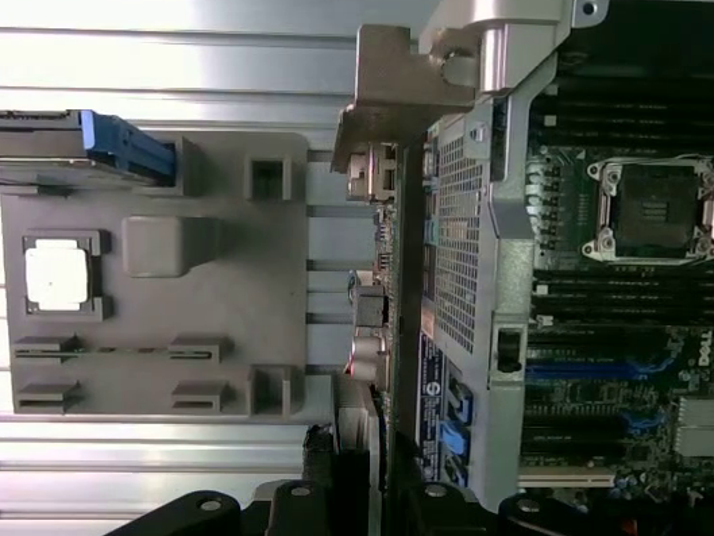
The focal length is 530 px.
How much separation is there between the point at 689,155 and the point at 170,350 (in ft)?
1.28

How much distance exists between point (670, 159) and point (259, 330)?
1.042 ft

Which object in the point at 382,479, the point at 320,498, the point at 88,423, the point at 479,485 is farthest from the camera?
the point at 88,423

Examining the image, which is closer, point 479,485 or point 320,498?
point 320,498

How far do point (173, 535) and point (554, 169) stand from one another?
0.36m

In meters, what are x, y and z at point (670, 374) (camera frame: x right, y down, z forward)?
(0.234, 0.080, 0.401)

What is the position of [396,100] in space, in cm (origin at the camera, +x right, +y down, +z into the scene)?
(0.8, -3.4, 11.0)

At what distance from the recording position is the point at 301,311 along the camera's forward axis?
39.3cm

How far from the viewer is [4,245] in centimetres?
37.0

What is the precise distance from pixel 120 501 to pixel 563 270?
14.91 inches

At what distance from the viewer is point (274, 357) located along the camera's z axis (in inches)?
15.49

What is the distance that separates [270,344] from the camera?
0.39 metres

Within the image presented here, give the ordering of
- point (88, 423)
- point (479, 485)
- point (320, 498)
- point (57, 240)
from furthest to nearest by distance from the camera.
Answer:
1. point (88, 423)
2. point (57, 240)
3. point (479, 485)
4. point (320, 498)

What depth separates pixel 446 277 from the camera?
0.32 m

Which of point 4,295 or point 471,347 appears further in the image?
point 4,295

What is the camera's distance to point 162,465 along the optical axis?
0.40 metres

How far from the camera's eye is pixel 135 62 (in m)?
0.38

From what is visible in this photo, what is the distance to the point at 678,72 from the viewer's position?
0.37 m

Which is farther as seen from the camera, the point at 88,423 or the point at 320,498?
the point at 88,423

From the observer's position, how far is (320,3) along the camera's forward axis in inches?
14.94

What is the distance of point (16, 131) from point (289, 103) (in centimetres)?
19.6

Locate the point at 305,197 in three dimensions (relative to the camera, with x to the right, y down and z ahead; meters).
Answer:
(-0.038, -0.051, 0.391)

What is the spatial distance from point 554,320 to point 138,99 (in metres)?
0.34
